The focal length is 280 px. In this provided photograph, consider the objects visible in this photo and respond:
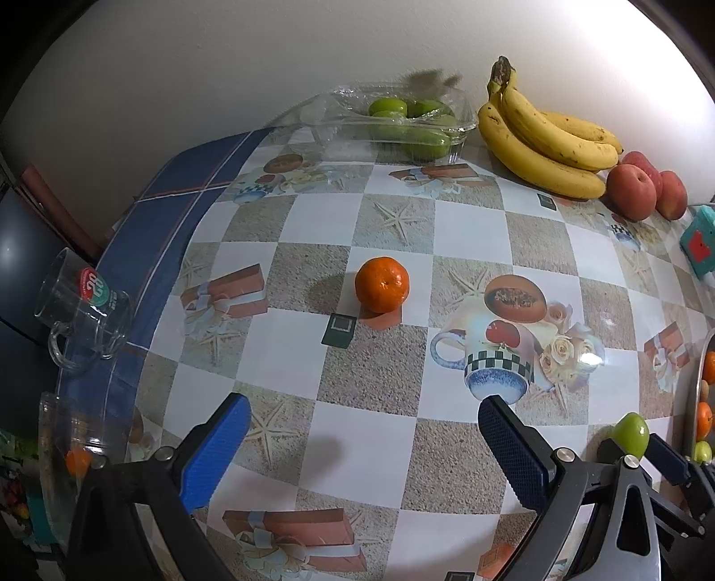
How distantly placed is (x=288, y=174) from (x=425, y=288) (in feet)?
0.685

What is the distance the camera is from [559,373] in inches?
6.18

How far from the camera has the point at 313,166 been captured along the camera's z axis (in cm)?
27.9

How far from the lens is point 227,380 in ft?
0.613

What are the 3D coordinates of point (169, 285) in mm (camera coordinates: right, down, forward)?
(-204, -31, 237)

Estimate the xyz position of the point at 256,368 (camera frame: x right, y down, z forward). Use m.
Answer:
(-0.077, 0.039, 0.188)

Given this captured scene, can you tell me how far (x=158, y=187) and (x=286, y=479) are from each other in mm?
492

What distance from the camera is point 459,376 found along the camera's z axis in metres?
0.169

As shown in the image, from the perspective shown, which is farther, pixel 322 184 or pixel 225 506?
pixel 322 184

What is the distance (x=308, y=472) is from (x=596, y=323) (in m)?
0.246

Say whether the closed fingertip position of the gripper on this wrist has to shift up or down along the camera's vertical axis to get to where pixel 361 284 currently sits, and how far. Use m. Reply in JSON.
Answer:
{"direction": "up", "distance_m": 0.054}

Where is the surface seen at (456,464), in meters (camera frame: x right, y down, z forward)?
(0.058, 0.093, 0.145)

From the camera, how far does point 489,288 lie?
191 millimetres

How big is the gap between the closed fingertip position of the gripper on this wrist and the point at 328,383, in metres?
0.053

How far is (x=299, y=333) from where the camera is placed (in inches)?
7.69

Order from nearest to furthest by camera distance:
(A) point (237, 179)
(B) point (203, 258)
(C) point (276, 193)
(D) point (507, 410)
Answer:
(D) point (507, 410) < (B) point (203, 258) < (C) point (276, 193) < (A) point (237, 179)

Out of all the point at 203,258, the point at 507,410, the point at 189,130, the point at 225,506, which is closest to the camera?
the point at 507,410

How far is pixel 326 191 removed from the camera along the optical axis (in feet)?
0.822

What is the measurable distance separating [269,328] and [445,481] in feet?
0.536

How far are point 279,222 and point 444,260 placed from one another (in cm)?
15.3

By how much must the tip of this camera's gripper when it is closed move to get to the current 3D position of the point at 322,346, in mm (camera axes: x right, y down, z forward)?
(-27, -13, 59)

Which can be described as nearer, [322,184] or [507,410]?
[507,410]

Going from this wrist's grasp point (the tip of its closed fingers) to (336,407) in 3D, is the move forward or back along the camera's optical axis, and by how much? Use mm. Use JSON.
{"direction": "forward", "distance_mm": 40}

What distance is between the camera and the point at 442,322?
0.607 ft

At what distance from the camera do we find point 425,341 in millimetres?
181

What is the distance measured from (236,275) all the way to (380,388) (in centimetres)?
15.7

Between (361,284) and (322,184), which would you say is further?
(322,184)
